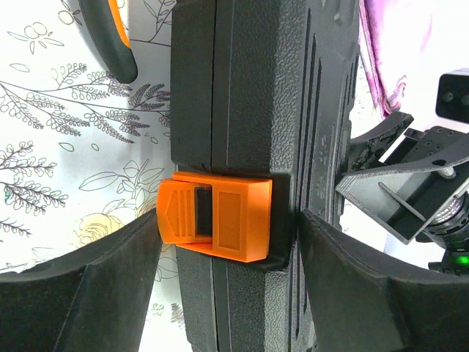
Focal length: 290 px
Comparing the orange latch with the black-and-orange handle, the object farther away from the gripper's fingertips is the black-and-orange handle.
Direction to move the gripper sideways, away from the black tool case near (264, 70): left.
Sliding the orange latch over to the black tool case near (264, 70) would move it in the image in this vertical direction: up.
